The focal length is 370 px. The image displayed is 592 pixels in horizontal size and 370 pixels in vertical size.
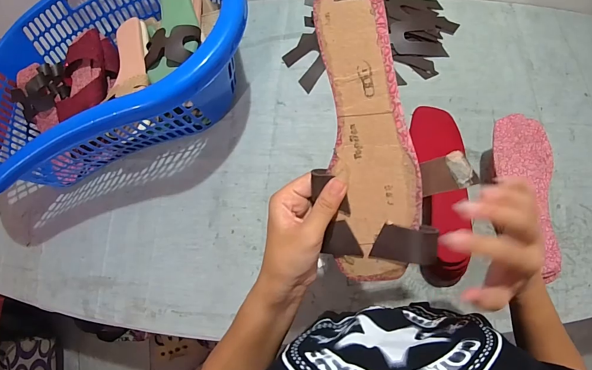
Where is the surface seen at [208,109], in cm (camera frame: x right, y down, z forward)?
(-14.6, -12.3, 58.4)

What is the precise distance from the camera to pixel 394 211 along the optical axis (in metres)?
0.267

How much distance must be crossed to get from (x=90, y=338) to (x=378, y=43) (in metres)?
1.612

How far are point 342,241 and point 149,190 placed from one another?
45.4 centimetres

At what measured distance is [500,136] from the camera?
47.2 centimetres

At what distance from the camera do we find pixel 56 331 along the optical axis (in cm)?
130.7

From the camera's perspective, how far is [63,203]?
0.638 meters

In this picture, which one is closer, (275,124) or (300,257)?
(300,257)

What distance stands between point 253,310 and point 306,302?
24.0 cm

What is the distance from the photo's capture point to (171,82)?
42.5cm

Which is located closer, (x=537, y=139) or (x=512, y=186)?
(x=512, y=186)

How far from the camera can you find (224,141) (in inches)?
24.71

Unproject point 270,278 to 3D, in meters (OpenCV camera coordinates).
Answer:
(-0.022, 0.077, 0.292)

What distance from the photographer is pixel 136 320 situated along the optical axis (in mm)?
545

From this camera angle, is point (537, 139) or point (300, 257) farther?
point (537, 139)

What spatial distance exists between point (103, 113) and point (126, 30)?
259mm

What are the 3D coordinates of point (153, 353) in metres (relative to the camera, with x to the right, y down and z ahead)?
(-0.570, 0.650, 1.236)

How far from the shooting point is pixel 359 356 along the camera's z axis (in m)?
0.244

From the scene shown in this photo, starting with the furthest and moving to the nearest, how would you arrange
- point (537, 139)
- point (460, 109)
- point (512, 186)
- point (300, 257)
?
point (460, 109) > point (537, 139) > point (300, 257) > point (512, 186)

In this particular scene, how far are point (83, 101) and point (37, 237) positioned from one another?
0.312 m

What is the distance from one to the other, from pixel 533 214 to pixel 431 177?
8.5cm

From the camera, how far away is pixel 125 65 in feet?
1.857

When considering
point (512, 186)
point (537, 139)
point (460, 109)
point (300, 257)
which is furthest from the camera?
point (460, 109)
